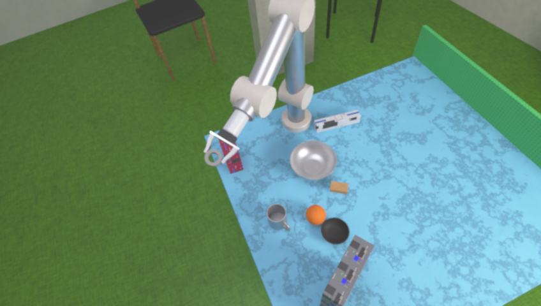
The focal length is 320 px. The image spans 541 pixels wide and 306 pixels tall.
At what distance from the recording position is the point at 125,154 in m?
2.283

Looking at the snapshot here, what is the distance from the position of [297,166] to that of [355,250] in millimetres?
551

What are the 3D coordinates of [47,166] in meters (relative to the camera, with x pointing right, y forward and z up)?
(-1.571, 2.279, -0.097)

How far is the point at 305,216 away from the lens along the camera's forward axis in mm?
1202

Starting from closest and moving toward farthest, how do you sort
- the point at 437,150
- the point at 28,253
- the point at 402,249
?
the point at 402,249, the point at 437,150, the point at 28,253

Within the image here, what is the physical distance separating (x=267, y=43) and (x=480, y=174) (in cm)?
98.0

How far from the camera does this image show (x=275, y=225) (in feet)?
3.881

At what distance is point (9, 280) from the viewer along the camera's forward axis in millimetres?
1833

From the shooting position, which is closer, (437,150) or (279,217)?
(279,217)

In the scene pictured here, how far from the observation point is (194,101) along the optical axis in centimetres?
252.6

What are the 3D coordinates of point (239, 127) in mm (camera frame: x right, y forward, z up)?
(-97, 1014, 79)

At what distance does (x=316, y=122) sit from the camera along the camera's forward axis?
1.446 m

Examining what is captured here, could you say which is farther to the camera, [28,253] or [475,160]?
[28,253]

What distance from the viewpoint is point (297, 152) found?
4.501ft

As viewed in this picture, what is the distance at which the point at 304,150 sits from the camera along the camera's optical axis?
1.386 m

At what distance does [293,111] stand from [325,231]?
0.525m

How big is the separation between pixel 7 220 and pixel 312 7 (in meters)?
2.258
